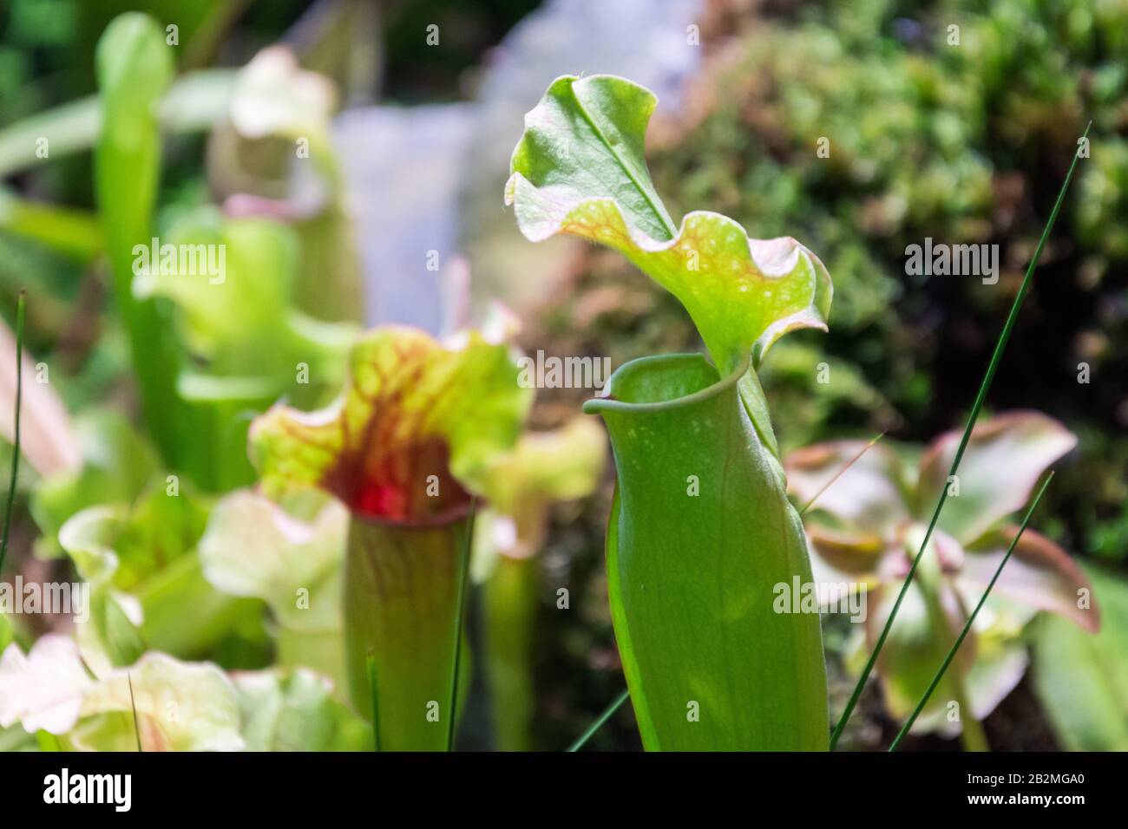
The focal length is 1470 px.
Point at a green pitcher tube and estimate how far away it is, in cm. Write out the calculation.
Position in the image: (706, 567)
Edge pixels: (659, 357), (744, 747)
Apparent span = √((744 - 659)² + (747 - 357)²) = 399 px
Physical span ≈ 6.8 cm
Distance = focal length · physical span / apparent span = 1470 · 6.8 / 399 = 25.1 cm
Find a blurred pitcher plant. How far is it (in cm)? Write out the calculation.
Position in the image: (951, 564)
Edge pixels: (907, 446), (985, 747)
Apparent span = √((985 - 907)² + (747 - 446)²) = 311 px
Physical span ≈ 7.1 cm
Distance = focal length · physical span / apparent span = 1470 · 7.1 / 311 = 33.6 cm
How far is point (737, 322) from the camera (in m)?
0.24
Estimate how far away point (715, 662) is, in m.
0.25
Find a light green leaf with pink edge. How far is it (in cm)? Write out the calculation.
Position in the image: (634, 224)
Edge pixels: (529, 112), (779, 335)
Apparent span = √((779 - 529)² + (335 - 112)²) = 335 px
Physical span ≈ 5.5 cm
Distance = focal length · physical span / apparent span = 1470 · 5.5 / 335 = 24.1 cm
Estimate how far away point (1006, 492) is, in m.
0.34
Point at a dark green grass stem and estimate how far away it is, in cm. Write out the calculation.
Position in the image: (961, 447)
Edge pixels: (830, 749), (1087, 127)
Apparent span = √((1087 - 830)² + (749 - 127)²) = 673 px
Physical span ≈ 12.0 cm
Distance = focal length · physical span / apparent span = 1470 · 12.0 / 673 = 26.2 cm
